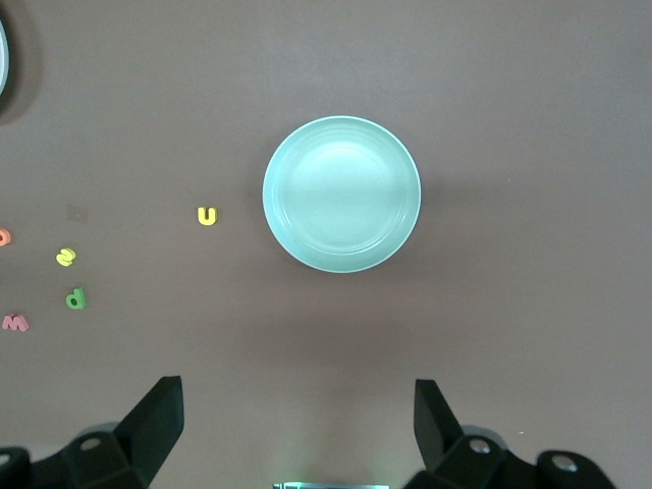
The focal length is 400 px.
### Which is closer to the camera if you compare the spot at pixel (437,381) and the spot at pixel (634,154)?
spot at pixel (634,154)

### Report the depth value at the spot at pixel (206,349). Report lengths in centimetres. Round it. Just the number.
60

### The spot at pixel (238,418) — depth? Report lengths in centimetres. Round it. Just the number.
63

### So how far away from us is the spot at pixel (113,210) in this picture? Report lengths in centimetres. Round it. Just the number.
54

